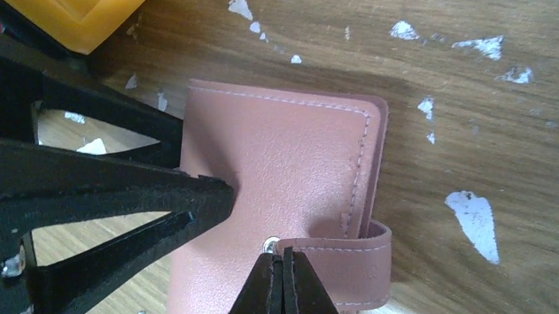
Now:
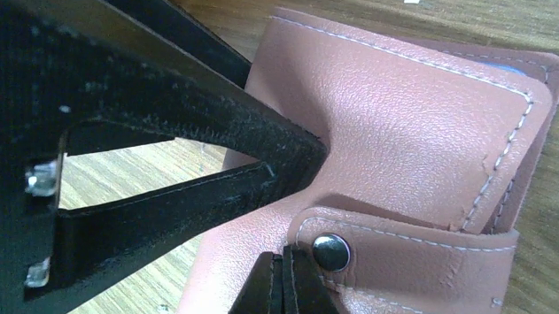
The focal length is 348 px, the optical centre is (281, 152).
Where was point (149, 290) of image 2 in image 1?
[130, 300]
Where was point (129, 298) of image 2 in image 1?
[115, 308]
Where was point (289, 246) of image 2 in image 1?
moved
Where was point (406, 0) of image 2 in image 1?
[292, 61]
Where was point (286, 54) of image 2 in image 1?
[203, 113]
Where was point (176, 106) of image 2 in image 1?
moved
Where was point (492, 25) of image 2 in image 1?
[349, 80]
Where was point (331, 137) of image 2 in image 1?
[241, 174]
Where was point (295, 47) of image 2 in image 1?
[209, 108]
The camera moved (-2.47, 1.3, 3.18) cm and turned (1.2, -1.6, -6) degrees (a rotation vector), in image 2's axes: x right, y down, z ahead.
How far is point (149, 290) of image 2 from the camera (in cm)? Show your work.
Match in image 1: (130, 300)
Lens distortion: small
Corrected for the turn = (130, 300) rotated by (-1.2, 1.6, 6) degrees = (125, 291)
Disparity in x = 125 - 149 = -24 px
Pixels from centre = 125 - 281 = -156 px
Depth = (focal length * move right - pixels from centre * move ahead) / disparity = (348 * (-2.47) - (-156) * 3.18) / (-24) = (-859.56 - (-496.08)) / (-24) = -363.48 / (-24) = 15.1 cm
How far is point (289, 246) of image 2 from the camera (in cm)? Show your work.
Match in image 1: it moved, so can't triangulate
Estimated depth: about 9.2 cm
